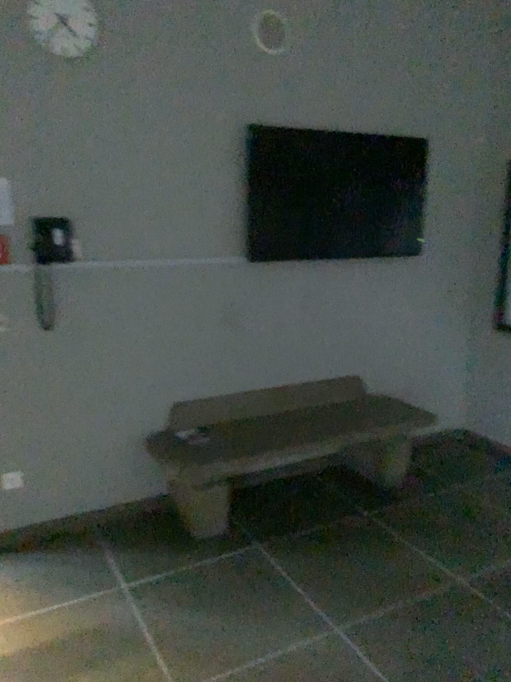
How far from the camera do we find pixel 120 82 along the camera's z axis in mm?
2795

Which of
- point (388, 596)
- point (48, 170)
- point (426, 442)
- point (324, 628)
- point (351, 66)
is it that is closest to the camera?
point (324, 628)

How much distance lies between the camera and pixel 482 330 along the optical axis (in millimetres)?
4211

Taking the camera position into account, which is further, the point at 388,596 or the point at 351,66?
the point at 351,66

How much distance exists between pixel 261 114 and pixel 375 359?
68.3 inches

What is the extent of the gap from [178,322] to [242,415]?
68 centimetres

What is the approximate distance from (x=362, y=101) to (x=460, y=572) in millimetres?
2645

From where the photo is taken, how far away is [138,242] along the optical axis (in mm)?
2990

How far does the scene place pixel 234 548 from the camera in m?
2.89

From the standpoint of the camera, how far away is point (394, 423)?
3.42 m

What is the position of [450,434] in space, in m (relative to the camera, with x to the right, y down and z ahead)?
(1.45, 0.75, 4.27)

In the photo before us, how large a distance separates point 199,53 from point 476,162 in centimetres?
208

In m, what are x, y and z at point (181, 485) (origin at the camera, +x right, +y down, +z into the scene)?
(-0.37, 0.77, 2.92)

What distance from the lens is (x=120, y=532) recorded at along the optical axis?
303 cm

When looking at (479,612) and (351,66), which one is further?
(351,66)

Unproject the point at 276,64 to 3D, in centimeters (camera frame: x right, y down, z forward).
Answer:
(12, -148, 315)

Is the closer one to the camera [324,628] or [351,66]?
[324,628]

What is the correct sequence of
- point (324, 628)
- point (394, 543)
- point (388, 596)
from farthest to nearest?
point (394, 543), point (388, 596), point (324, 628)

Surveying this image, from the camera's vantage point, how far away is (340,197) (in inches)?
134

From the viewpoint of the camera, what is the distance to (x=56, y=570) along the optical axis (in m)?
2.72

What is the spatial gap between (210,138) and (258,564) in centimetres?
219

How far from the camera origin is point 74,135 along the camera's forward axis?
275 cm

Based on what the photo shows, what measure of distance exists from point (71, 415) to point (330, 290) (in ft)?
5.57
